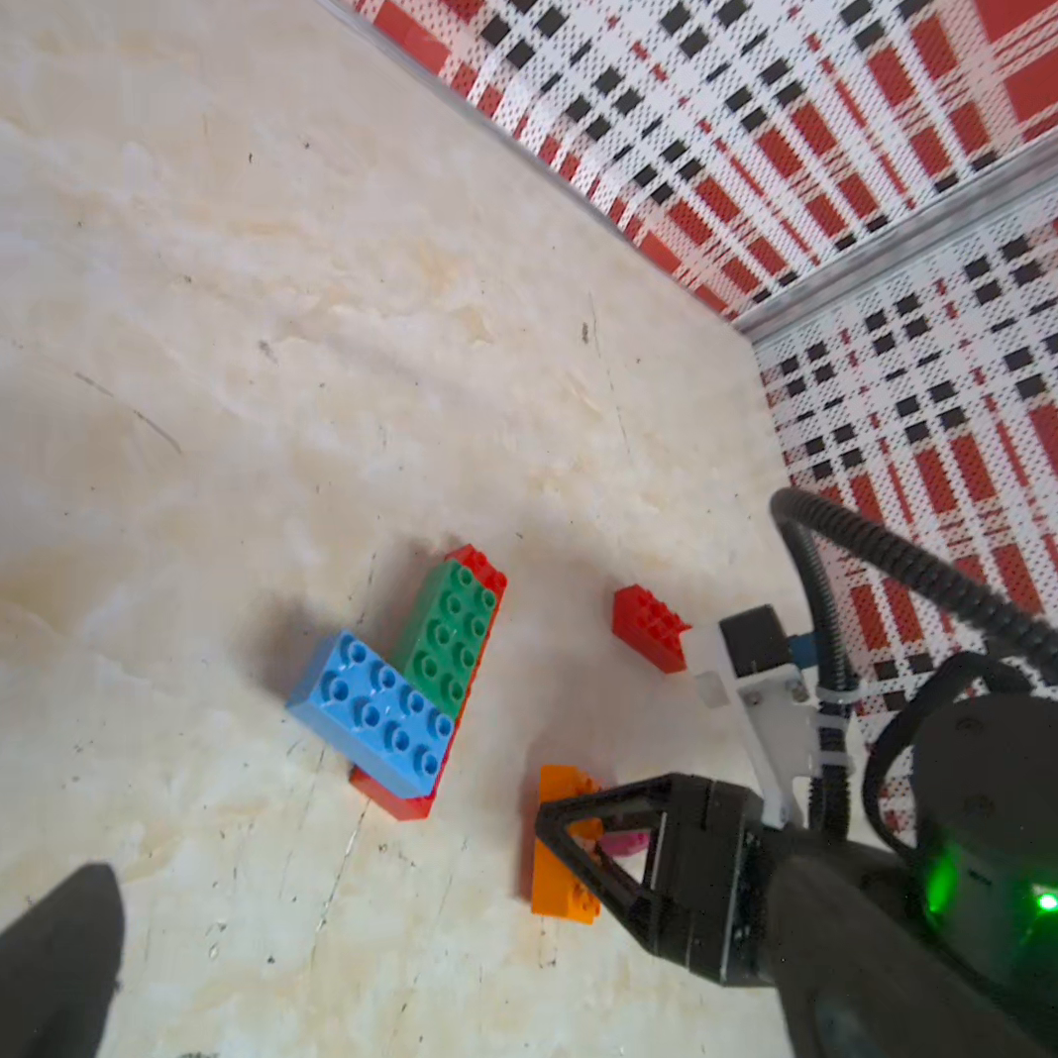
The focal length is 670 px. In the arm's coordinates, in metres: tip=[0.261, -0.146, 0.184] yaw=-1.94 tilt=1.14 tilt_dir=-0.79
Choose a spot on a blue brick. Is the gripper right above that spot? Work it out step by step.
Blue brick: pixel (358, 704)
Going straight down, the gripper lands at: (80, 916)
Offset right in the picture ≈ 0.069 m
Offset up in the picture ≈ 0.065 m
Picture right, in the arm's axes = (cos(yaw), sin(yaw)) = (cos(-1.94), sin(-1.94)) = (-0.361, -0.933)
Picture up, in the arm's axes = (-sin(yaw), cos(yaw)) = (0.933, -0.361)
Move = offset right × picture right + offset up × picture up = 0.069 × (-0.361, -0.933) + 0.065 × (0.933, -0.361) = (0.036, -0.088) m
Target = tip + move = (0.261, -0.146) + (0.036, -0.088) = (0.297, -0.234) m
Length of the move = √(0.036² + (-0.088)²) = 0.095 m
Lined up (within 0.02 m)? 0.095 ≥ 0.02, so no
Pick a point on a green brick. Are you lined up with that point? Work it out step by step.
Green brick: pixel (437, 655)
Going straight down, the gripper lands at: (80, 916)
Offset right in the picture ≈ 0.109 m
Offset up in the picture ≈ 0.092 m
Picture right, in the arm's axes = (cos(yaw), sin(yaw)) = (cos(-1.94), sin(-1.94)) = (-0.361, -0.933)
Picture up, in the arm's axes = (-sin(yaw), cos(yaw)) = (0.933, -0.361)
Move = offset right × picture right + offset up × picture up = 0.109 × (-0.361, -0.933) + 0.092 × (0.933, -0.361) = (0.046, -0.135) m
Target = tip + move = (0.261, -0.146) + (0.046, -0.135) = (0.307, -0.281) m
Length of the move = √(0.046² + (-0.135)²) = 0.143 m
Lined up (within 0.02 m)? 0.143 ≥ 0.02, so no
